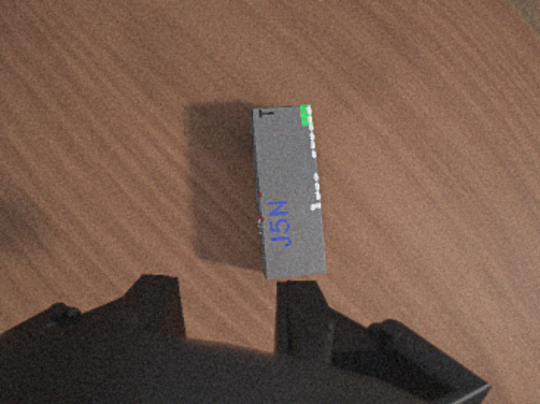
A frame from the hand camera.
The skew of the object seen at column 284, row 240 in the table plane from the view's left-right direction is 85°.
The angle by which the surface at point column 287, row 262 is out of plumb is 90°.
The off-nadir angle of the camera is 5°.
